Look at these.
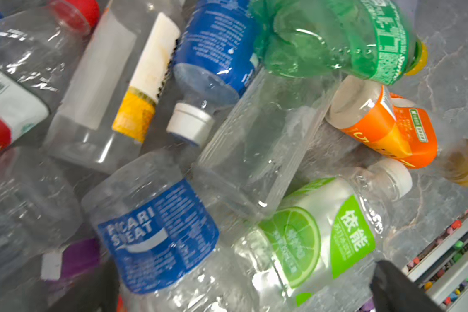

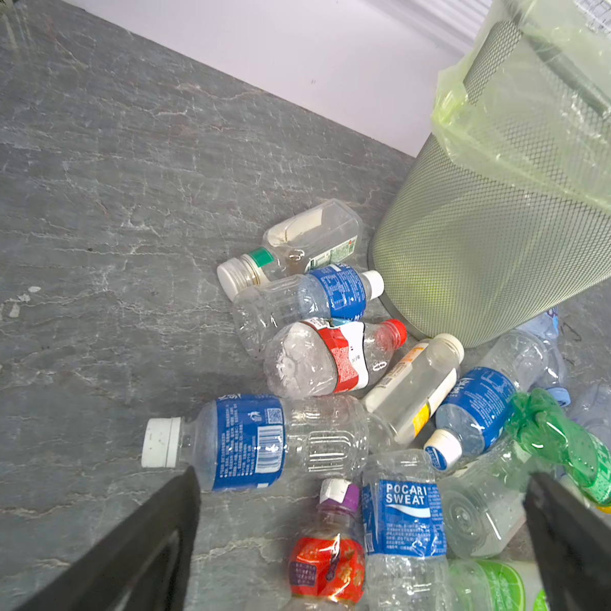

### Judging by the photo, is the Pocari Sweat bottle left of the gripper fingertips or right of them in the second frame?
Right

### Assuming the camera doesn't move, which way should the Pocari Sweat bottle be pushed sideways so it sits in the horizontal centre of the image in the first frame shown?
Right

